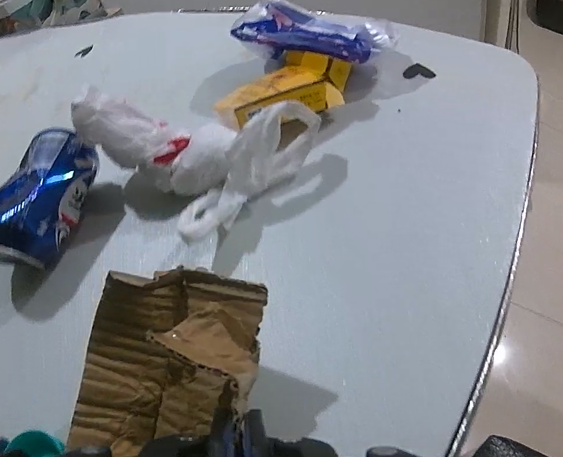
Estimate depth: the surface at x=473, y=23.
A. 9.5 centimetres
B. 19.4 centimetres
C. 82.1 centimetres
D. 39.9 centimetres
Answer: C. 82.1 centimetres
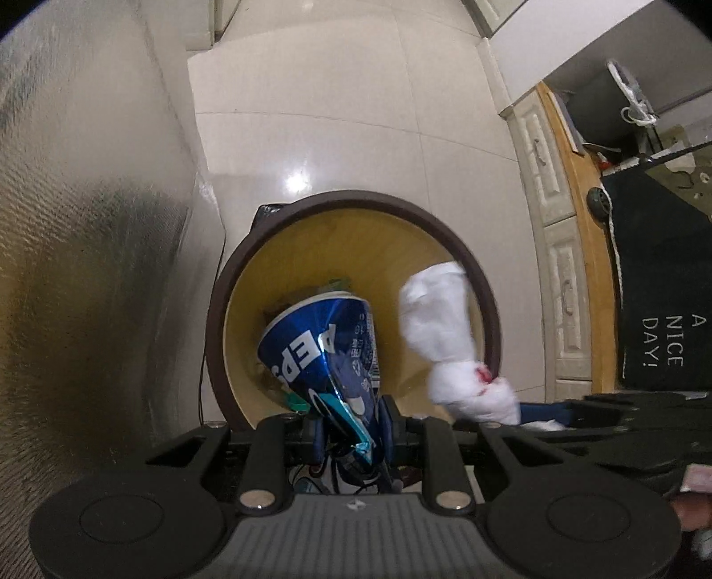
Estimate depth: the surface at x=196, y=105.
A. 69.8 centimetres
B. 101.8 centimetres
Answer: A. 69.8 centimetres
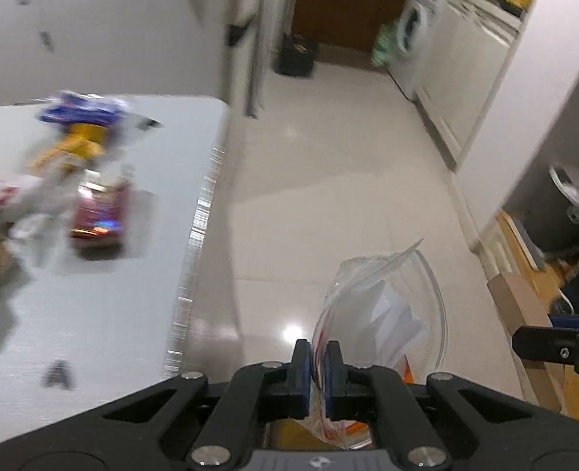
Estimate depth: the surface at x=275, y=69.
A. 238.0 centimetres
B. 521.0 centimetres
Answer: A. 238.0 centimetres
